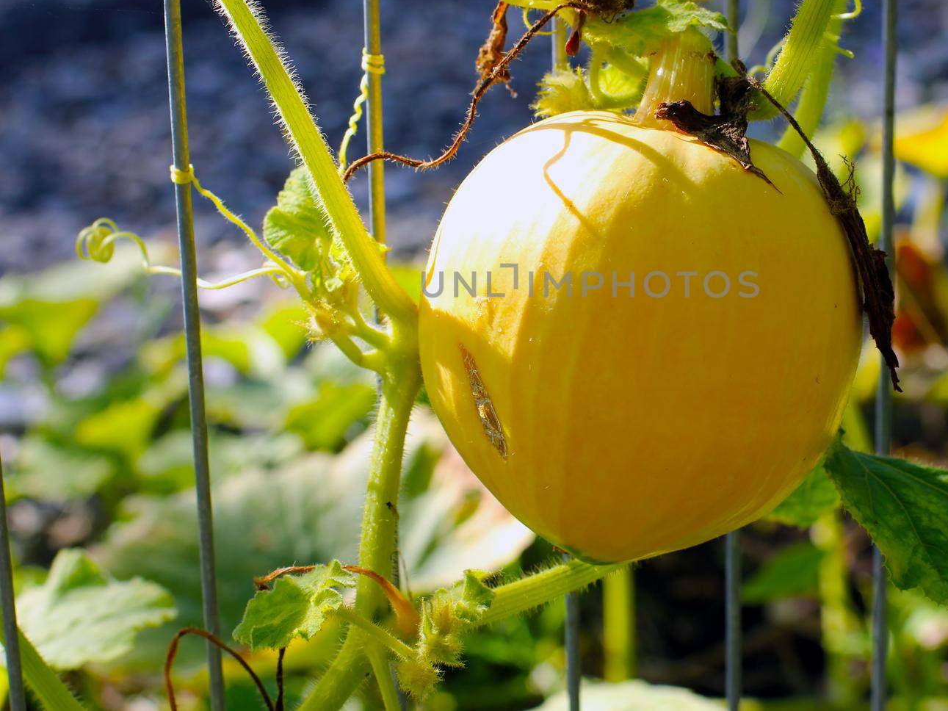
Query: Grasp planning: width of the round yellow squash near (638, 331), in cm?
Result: 13.2cm
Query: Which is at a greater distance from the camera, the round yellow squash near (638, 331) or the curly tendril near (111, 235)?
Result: the curly tendril
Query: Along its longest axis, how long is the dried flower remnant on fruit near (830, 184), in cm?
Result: 11.0cm
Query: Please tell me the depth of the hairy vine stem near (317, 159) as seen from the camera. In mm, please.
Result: 575mm
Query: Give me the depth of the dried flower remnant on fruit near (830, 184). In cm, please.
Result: 55.9cm
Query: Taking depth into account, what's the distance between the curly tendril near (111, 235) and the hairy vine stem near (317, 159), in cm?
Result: 12.2cm
